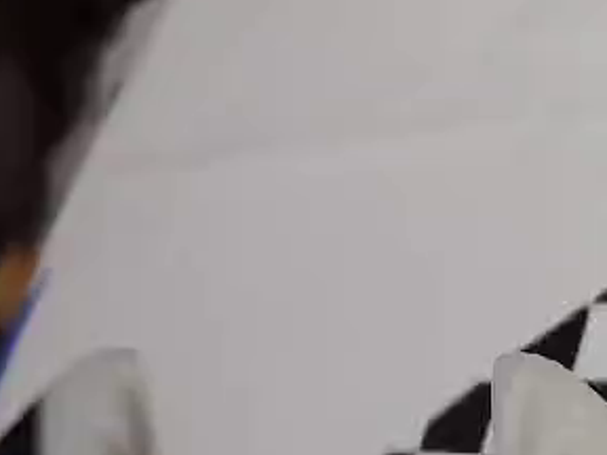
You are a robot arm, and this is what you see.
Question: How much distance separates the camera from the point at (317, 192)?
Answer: It's roughly 381 mm from the lens.

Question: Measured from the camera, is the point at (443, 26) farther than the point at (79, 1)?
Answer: No

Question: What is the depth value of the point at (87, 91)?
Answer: Approximately 1155 mm.

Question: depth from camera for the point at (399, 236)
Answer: It's 343 mm away.

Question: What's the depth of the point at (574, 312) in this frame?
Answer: Looks like 283 mm.

